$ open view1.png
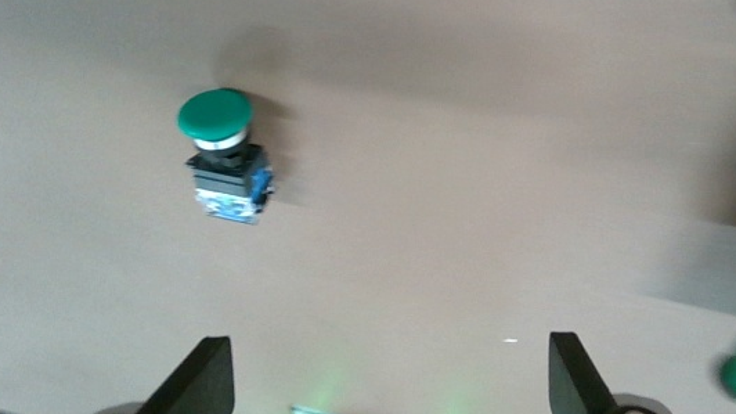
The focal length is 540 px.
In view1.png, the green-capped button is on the left.
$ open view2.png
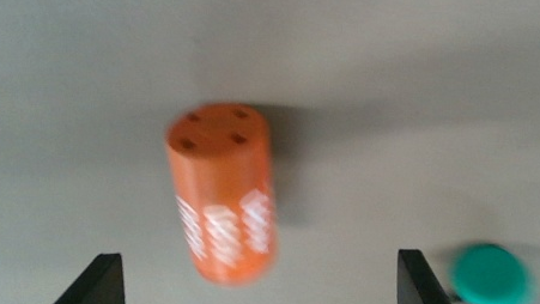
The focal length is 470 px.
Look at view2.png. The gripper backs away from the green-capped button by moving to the left.
